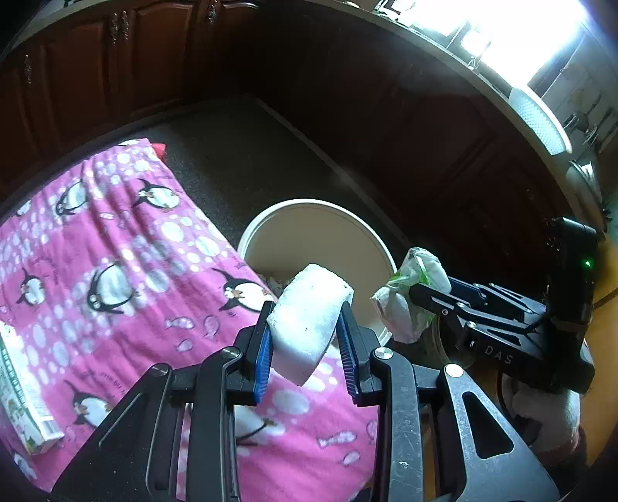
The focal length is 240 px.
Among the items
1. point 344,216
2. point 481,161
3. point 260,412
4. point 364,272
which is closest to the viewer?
point 260,412

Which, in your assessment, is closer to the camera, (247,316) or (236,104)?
(247,316)

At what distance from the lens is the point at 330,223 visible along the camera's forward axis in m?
0.427

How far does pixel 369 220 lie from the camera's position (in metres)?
1.083

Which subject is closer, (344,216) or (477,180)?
(344,216)

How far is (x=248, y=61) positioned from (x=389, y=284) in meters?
1.407

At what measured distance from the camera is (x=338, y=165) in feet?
3.660

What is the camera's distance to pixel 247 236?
1.044ft

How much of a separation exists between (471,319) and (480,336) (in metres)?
0.021

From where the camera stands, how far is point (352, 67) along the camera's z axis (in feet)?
2.499

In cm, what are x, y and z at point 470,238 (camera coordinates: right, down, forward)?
(68.1, -6.2, 82.0)

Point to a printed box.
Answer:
(23,390)

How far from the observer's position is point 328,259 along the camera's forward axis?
500mm

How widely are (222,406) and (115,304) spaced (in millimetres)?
171

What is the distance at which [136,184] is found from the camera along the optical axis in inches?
8.02

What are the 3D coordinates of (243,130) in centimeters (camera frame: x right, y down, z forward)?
(-33.5, -64.7, 111.0)

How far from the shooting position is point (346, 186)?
113.9 cm

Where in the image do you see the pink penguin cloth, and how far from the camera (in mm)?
[116,251], 170 mm

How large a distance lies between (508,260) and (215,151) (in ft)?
4.532

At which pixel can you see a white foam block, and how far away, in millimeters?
(309, 317), 108 millimeters
